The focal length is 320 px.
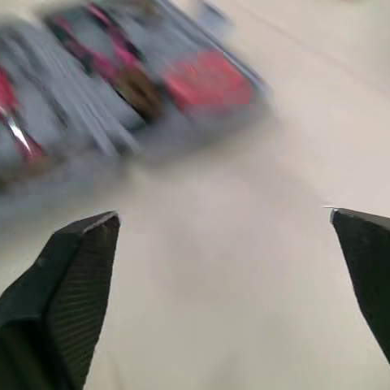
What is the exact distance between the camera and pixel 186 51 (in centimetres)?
25.5

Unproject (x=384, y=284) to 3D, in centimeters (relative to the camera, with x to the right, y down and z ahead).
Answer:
(4.4, 2.1, 7.2)

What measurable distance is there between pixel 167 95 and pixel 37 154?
3.76 inches

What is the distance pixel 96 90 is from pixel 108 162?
6.2 cm

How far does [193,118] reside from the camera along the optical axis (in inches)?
8.79

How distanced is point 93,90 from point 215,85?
8.8cm

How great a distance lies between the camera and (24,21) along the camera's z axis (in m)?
0.289

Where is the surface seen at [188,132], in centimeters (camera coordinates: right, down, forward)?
(-0.5, -4.3, 22.1)

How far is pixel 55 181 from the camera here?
18.7cm

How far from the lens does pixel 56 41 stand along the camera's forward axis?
10.42 inches

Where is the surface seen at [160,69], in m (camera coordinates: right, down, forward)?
(-0.027, -0.096, 0.241)

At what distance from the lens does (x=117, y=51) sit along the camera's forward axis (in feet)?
0.846

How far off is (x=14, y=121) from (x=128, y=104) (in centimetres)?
7.7

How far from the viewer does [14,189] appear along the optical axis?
0.180 metres

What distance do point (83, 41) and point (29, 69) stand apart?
0.052 metres

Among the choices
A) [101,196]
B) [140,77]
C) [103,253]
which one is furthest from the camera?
[140,77]

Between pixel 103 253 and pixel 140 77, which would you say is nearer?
pixel 103 253

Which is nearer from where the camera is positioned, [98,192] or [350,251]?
[350,251]

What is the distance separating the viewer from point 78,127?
20.5cm

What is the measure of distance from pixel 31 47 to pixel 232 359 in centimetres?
27.3

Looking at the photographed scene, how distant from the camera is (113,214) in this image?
98 mm

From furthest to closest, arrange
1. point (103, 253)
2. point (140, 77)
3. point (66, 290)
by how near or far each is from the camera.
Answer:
point (140, 77) > point (103, 253) > point (66, 290)
